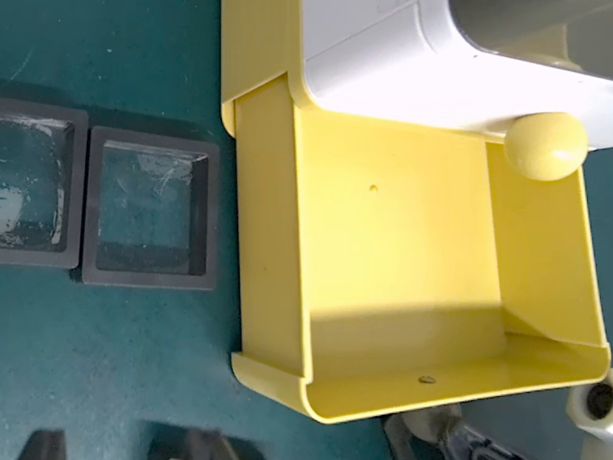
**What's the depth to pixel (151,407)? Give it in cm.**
26 cm

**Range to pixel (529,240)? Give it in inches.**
15 in

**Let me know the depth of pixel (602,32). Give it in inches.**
7 in

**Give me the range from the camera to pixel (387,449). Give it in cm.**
35 cm

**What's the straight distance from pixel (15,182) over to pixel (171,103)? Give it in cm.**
9 cm

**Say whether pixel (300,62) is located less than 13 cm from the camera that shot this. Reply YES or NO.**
NO

